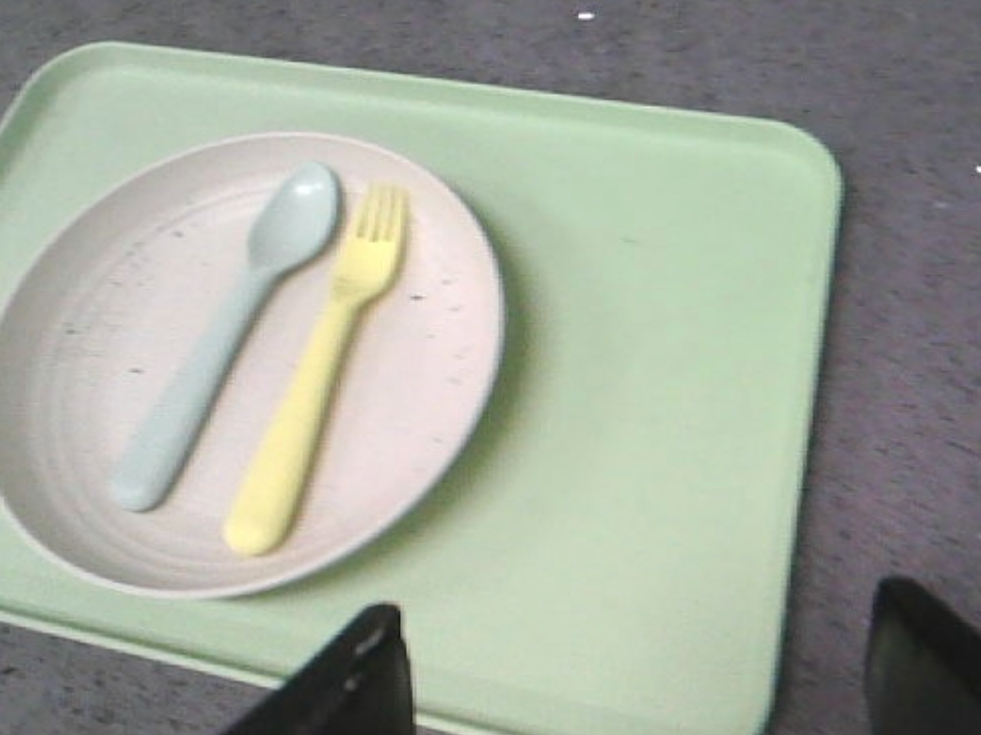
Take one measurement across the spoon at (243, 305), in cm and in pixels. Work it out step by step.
Actual span ≈ 15.7 cm
Opposite edges: (119, 503), (329, 171)
Span in the image = √((329 - 119)² + (503 - 171)²) = 393 px
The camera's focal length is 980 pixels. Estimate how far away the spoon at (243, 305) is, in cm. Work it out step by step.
Distance = focal length × actual span / span in the image = 980 × 15.7 / 393 = 39.2 cm
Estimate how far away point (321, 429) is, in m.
0.378
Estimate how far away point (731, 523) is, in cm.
34.9
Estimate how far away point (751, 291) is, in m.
0.396
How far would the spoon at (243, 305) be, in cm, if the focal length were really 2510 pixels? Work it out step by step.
Distance = focal length × actual span / span in the image = 2510 × 15.7 / 393 = 100.3 cm
